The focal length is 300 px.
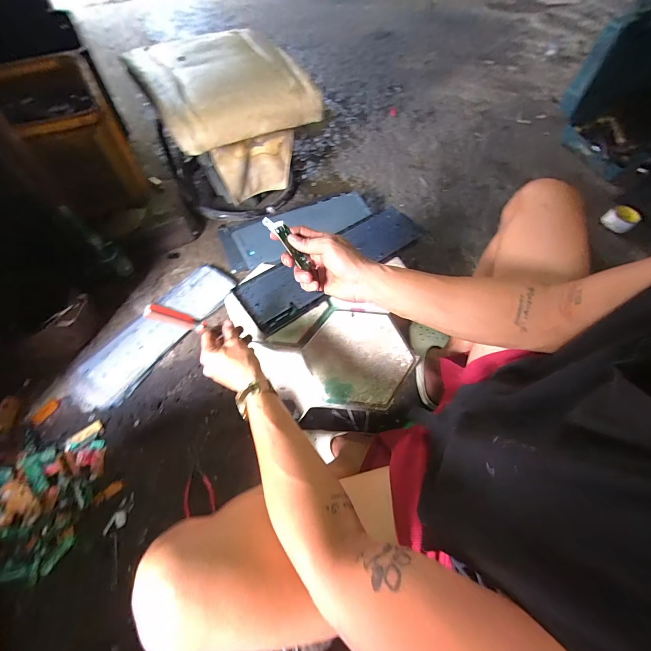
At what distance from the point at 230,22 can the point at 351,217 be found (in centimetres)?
211.2

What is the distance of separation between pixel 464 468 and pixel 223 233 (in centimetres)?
84.4

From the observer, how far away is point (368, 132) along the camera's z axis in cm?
133.2

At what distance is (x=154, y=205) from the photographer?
3.499ft

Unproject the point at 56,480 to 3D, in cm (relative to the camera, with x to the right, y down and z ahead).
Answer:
(-58.0, 33.2, 65.2)

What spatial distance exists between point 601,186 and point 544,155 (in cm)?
23.7

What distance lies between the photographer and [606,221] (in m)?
1.063

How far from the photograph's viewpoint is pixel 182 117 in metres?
0.776

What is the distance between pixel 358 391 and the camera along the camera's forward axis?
534mm

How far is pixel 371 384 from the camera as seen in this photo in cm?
54.0

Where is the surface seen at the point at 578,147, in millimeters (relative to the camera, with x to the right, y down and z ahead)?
(984, -694, 1179)

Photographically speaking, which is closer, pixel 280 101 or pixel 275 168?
pixel 280 101

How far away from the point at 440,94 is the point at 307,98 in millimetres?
952

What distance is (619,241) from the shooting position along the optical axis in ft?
3.514

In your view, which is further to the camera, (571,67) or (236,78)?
(571,67)

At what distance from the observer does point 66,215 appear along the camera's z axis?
703 millimetres

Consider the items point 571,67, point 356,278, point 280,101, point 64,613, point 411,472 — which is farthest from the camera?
point 571,67

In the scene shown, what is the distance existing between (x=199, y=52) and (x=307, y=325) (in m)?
0.876

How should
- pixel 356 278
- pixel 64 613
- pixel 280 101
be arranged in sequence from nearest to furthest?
pixel 356 278 < pixel 64 613 < pixel 280 101

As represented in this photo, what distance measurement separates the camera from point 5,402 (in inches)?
28.05

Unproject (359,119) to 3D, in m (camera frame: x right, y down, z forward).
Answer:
(0.157, -0.942, 1.385)

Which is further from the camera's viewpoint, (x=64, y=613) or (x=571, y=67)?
(x=571, y=67)

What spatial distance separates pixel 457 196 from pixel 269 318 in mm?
927
